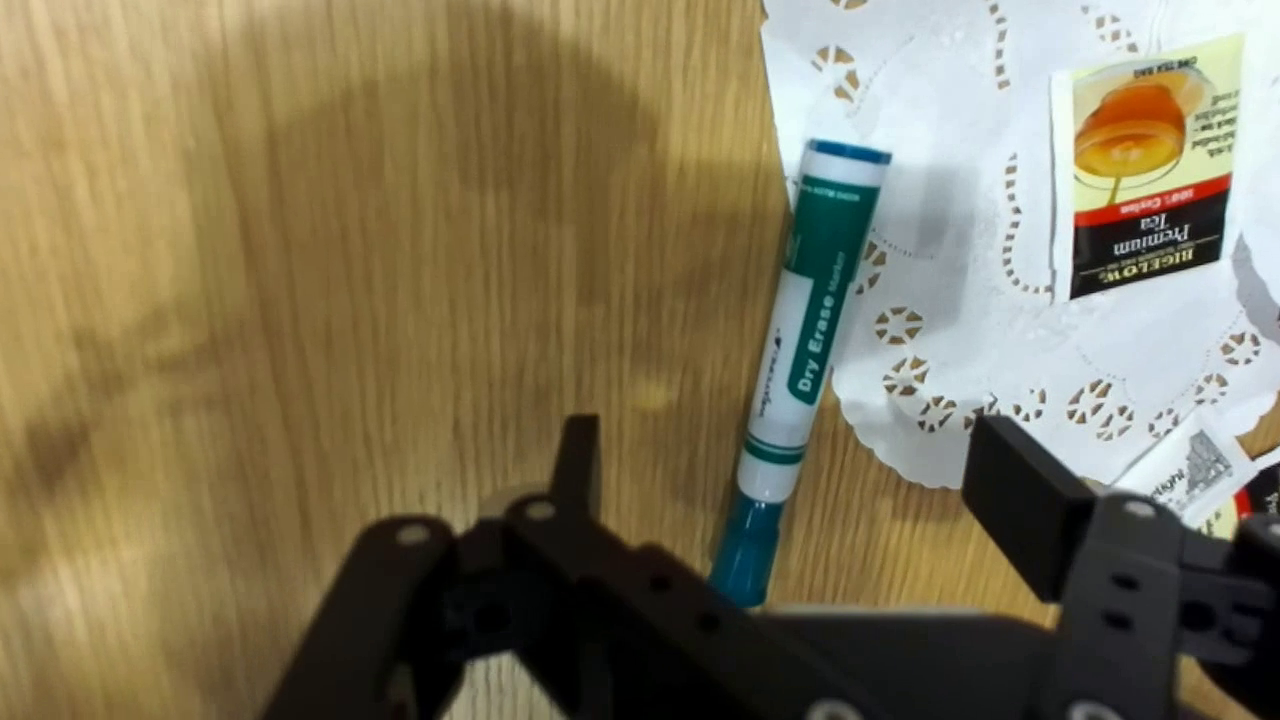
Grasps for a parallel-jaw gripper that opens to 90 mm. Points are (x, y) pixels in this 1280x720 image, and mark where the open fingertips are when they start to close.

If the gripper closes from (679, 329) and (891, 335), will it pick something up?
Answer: Yes

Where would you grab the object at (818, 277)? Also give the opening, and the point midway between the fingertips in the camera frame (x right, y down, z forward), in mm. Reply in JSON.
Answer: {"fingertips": [[708, 373], [843, 388]], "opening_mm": 37, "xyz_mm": [34, 5, 190]}

